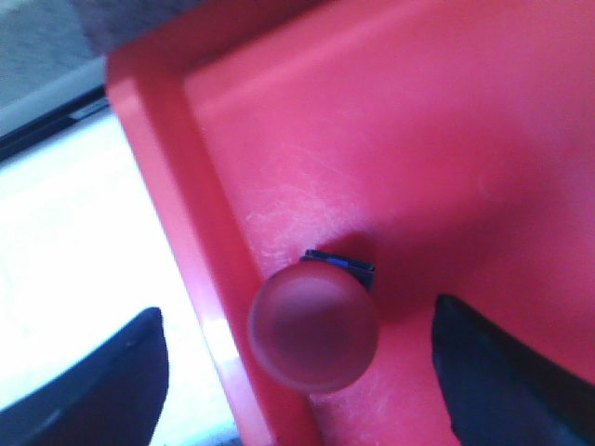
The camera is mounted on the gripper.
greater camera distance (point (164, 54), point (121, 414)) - Point (164, 54).
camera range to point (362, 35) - 187 millimeters.
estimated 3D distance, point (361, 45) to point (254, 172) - 68 millimeters.
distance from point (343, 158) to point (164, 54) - 90 millimeters.
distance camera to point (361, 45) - 187 millimeters.
